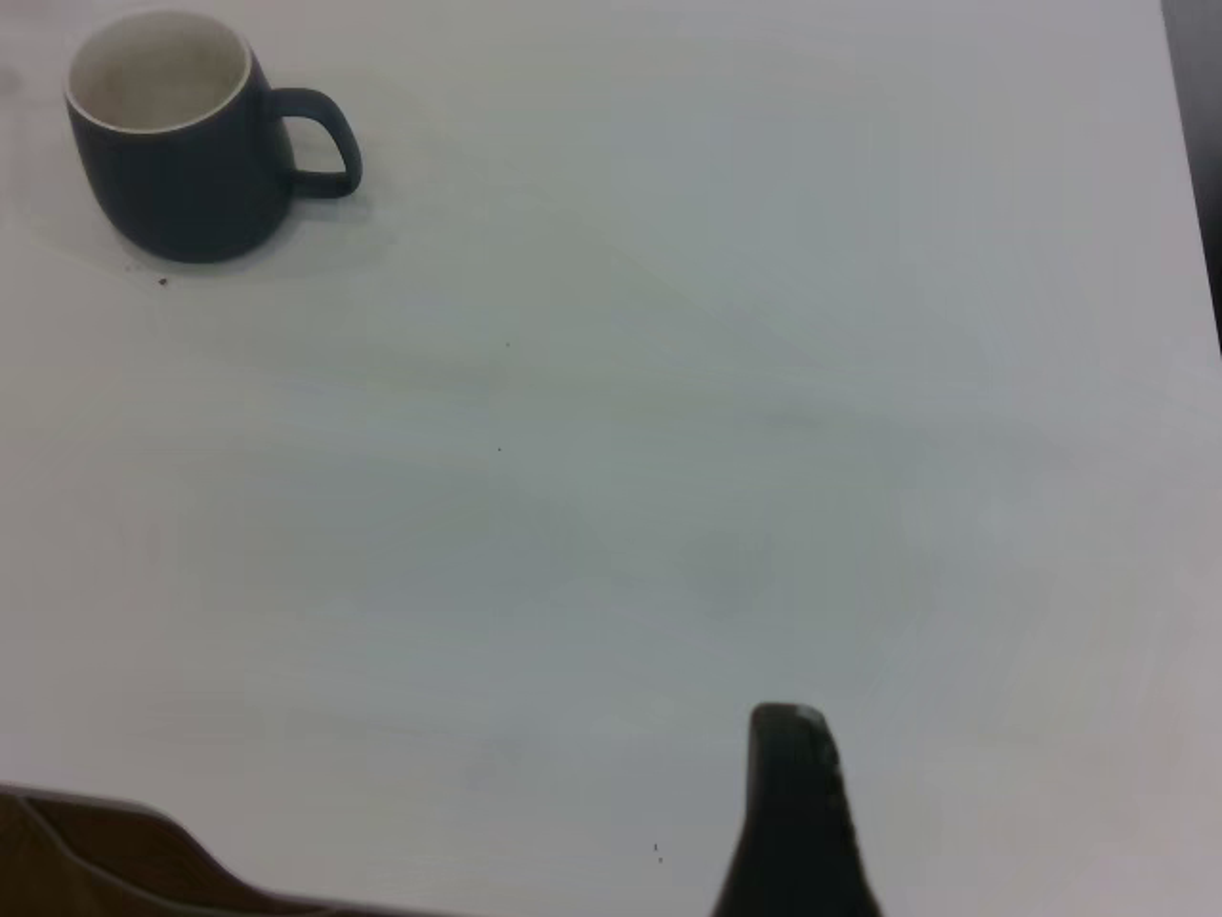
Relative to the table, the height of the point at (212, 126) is 0.09 m.
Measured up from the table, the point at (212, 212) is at 0.04 m.
